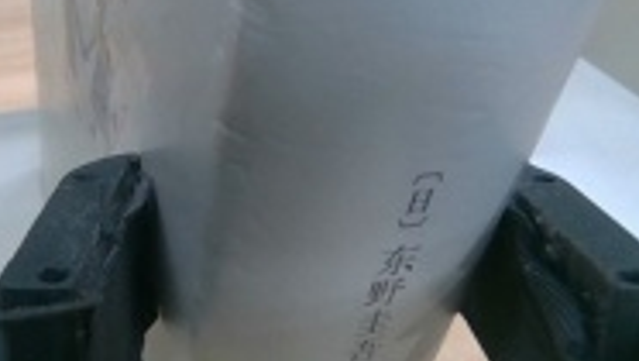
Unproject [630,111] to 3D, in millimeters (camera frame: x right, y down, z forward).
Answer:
(130, -29, 332)

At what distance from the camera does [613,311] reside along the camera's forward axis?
0.242 feet

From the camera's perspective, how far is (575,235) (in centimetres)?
8.2

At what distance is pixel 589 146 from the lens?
1.005 ft

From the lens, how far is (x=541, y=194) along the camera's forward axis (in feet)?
0.30

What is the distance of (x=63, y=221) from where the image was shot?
0.259 ft

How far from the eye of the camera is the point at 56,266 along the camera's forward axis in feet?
0.23

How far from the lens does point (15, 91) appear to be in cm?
26.5

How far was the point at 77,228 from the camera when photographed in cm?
7.8

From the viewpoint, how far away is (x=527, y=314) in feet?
0.28

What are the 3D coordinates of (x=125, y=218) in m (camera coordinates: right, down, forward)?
(-0.022, 0.004, 0.081)
